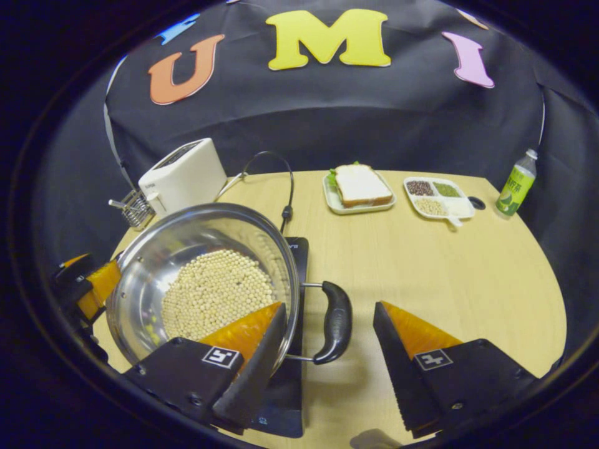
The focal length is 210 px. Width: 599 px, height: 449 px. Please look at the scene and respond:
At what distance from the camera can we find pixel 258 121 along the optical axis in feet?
1.739

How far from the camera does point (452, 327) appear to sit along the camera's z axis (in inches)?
7.55

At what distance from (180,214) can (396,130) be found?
2.044 ft

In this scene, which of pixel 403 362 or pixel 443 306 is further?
pixel 443 306

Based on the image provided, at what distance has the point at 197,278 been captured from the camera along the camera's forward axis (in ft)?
0.837

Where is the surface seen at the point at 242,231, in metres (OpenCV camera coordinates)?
(-0.074, 0.009, 0.252)

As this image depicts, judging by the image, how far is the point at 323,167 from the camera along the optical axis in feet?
2.107

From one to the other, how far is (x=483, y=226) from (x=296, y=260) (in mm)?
417

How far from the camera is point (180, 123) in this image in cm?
49.9

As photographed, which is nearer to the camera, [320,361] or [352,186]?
[320,361]

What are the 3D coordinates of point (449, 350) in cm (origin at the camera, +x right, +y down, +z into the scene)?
(6.7, 6.8, 5.6)

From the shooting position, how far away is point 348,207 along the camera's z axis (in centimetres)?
39.6

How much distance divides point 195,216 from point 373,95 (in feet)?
1.872

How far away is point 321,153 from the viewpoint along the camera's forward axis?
1.987 feet

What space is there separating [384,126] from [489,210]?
16.43 inches

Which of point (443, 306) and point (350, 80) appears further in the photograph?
point (350, 80)

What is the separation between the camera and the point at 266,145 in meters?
0.593

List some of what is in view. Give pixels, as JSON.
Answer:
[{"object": "black induction cooktop", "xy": [288, 381]}]
